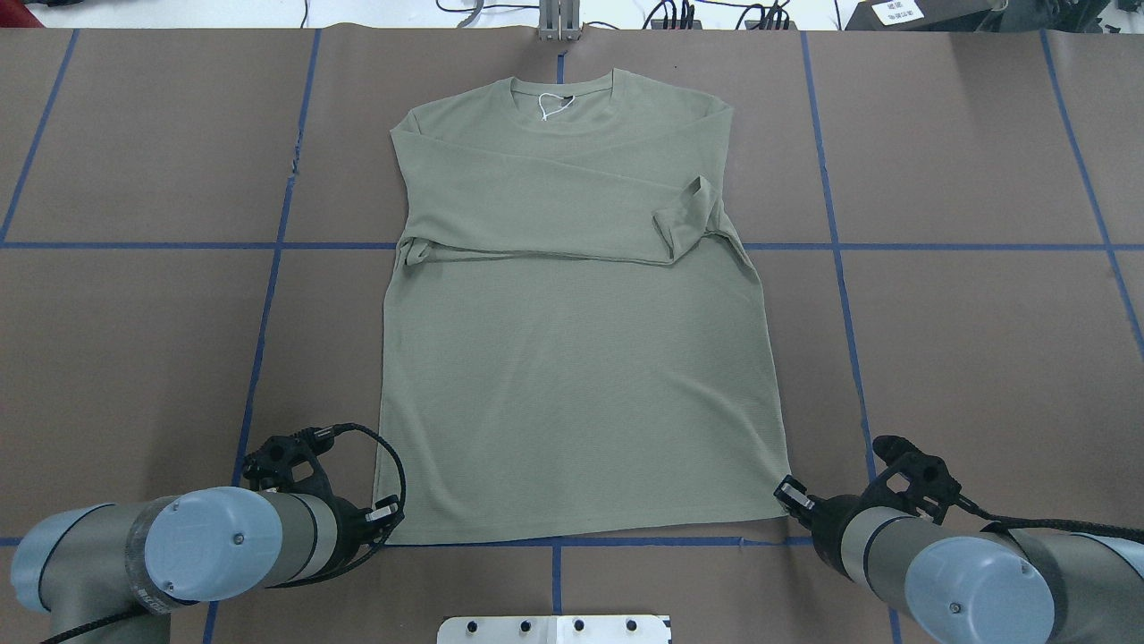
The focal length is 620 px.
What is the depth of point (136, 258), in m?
0.89
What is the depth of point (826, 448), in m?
0.80
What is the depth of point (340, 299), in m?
0.87
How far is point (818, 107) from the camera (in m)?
0.99
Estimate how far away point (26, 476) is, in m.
0.77
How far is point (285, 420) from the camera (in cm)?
80.5
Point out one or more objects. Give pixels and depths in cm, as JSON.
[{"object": "olive green long-sleeve shirt", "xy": [615, 368], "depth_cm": 83.5}, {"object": "aluminium frame post", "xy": [559, 20], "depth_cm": 98.9}]
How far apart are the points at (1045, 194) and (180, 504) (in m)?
1.15
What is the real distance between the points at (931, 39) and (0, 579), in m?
1.51
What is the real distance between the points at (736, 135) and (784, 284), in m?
0.26
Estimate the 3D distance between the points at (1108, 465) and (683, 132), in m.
0.72
